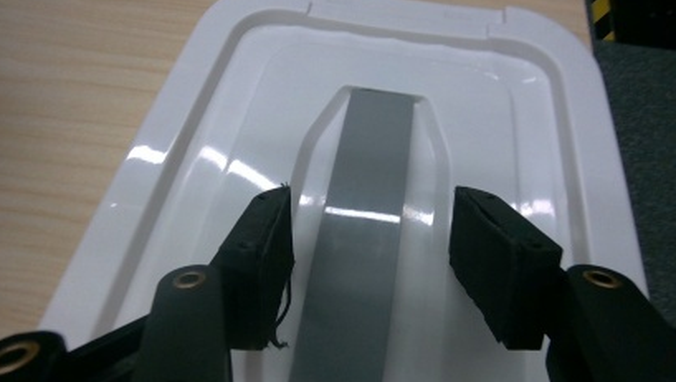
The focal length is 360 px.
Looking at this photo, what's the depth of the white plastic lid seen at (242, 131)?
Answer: Around 14.2 cm.
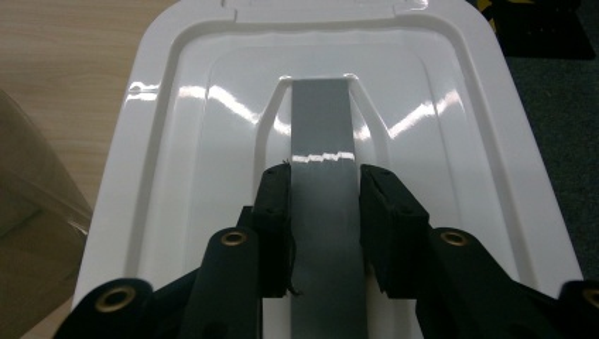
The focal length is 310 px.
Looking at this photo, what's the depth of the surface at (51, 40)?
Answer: Around 31.5 cm.
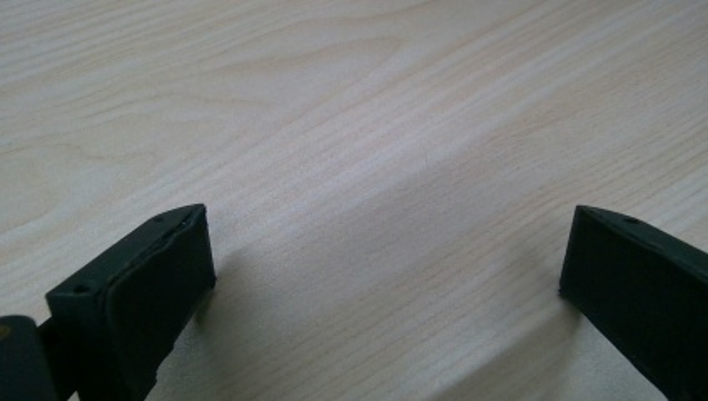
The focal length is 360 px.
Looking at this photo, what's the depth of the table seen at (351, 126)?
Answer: Around 12.1 cm.
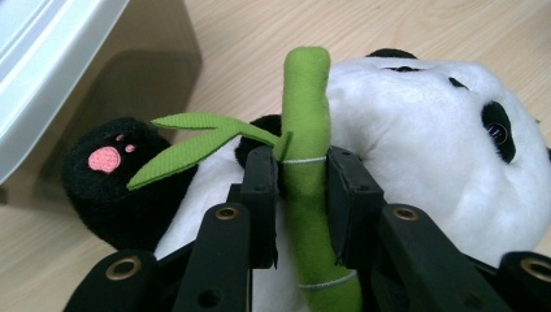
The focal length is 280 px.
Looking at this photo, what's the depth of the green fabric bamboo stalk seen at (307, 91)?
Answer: Around 10.0 cm.
